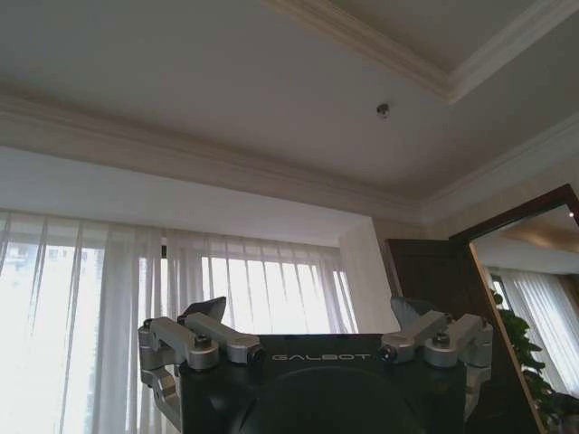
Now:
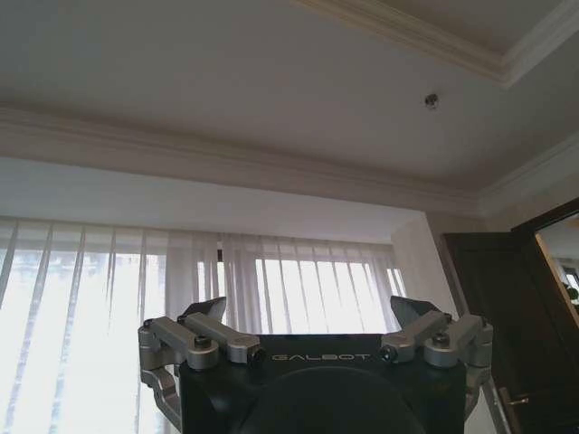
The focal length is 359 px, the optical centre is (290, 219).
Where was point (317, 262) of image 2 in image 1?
[264, 262]
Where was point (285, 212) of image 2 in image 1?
[235, 210]
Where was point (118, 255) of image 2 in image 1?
[49, 247]
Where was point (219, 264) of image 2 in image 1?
[162, 261]
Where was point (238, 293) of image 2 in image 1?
[181, 292]
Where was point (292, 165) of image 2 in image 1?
[244, 162]
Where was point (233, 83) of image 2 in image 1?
[187, 73]
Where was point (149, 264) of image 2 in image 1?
[85, 258]
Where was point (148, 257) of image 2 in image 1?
[84, 250]
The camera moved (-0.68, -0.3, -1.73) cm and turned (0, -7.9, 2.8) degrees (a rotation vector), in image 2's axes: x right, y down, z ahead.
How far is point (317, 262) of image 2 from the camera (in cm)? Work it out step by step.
Same point in image 1: (264, 262)
Lens distortion: small
With the camera's turn undone = (264, 262) rotated by (0, 7.9, -2.8) degrees = (316, 262)
Parallax in x = 316 - 317 = -1 px, too small to triangulate
Estimated depth: about 313.8 cm
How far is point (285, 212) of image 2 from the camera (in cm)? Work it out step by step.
Same point in image 1: (235, 210)
Lens distortion: small
With the camera's turn undone = (235, 210) rotated by (0, 7.9, -2.8) degrees = (285, 212)
Parallax in x = 285 - 285 = 0 px, too small to triangulate
Estimated depth: about 244.3 cm
